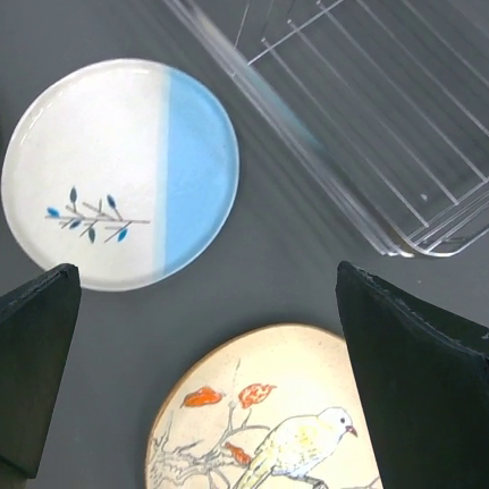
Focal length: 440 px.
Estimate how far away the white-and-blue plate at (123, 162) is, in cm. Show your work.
Real size ≈ 20.6 cm
Edges: (17, 126), (223, 221)
Apparent size = √((223 - 17)² + (221 - 126)²) = 227 px
Distance from the camera = focal length · real size / apparent size = 440 · 20.6 / 227 = 39.9 cm
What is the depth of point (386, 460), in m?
0.106
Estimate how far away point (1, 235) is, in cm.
38.6
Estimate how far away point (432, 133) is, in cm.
37.1
